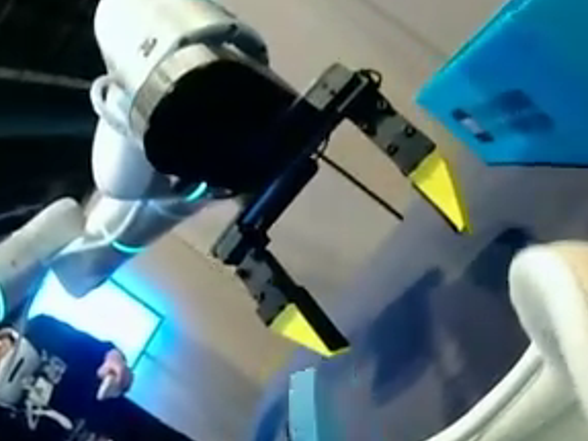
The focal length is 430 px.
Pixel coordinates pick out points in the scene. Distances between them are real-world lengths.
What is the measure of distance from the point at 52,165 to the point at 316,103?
5.661 metres

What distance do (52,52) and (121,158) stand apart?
17.112ft

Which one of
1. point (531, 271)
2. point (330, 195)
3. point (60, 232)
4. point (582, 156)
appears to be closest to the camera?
point (531, 271)

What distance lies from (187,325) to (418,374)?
1861 millimetres

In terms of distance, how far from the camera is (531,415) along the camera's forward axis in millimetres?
93

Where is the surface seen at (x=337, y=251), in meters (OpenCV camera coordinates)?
(0.171, 0.123, 1.720)

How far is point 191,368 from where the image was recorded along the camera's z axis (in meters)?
2.034

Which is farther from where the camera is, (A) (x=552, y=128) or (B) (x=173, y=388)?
(B) (x=173, y=388)

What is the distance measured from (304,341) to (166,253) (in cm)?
196.0

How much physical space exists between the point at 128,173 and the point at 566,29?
0.355 meters

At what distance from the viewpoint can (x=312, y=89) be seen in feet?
0.736

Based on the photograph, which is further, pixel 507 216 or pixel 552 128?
pixel 507 216

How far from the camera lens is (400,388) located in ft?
1.144

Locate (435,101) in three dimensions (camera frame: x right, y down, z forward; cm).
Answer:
(16.7, -15.5, 50.7)

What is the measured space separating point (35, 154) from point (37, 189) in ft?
1.494

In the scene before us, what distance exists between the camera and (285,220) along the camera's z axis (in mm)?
1752

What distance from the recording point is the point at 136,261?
81.09 inches

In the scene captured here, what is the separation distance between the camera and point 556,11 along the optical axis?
223 mm

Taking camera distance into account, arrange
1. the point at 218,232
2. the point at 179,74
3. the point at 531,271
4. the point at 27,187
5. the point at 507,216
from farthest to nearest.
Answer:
the point at 27,187, the point at 218,232, the point at 507,216, the point at 179,74, the point at 531,271

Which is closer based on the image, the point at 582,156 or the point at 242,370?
the point at 582,156

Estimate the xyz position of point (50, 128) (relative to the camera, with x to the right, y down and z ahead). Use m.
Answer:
(-3.132, -1.368, 4.879)

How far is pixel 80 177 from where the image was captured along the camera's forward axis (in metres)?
4.910

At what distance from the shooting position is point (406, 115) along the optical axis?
5.400 ft
